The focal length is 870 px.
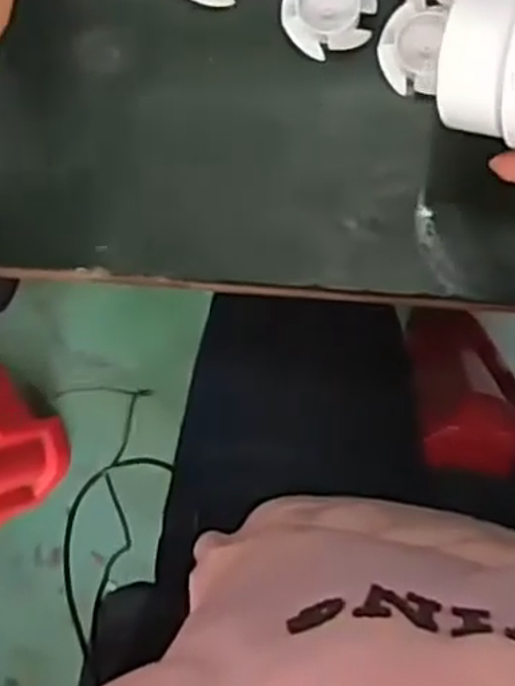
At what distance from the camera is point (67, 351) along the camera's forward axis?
1149 mm

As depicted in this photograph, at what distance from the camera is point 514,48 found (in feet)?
0.826

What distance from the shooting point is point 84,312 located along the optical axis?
113.7 centimetres

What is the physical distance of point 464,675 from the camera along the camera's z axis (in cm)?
26.8

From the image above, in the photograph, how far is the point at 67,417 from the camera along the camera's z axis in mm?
1117

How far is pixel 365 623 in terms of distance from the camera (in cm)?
28.9

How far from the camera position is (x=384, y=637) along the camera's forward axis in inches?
11.12

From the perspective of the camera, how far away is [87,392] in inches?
43.73
